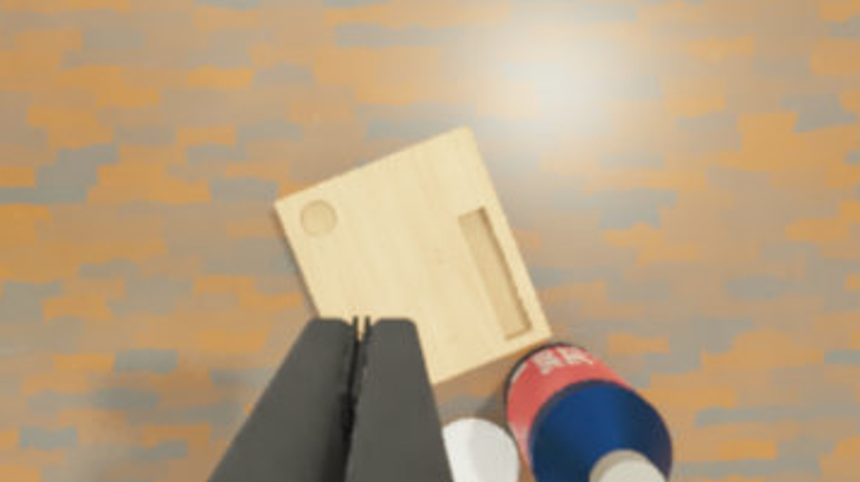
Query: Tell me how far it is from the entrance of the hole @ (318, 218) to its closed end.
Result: 0.7 cm.
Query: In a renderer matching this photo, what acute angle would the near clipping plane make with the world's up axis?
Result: 87 deg.
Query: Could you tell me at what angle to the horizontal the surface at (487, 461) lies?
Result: 0 deg.
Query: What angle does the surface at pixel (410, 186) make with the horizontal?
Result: 0 deg.
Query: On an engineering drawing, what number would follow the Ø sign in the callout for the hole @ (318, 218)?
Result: 2.1 cm.
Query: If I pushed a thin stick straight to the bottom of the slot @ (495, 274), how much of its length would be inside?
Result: 1.5 cm.
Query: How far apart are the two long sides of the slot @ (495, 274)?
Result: 1.8 cm.
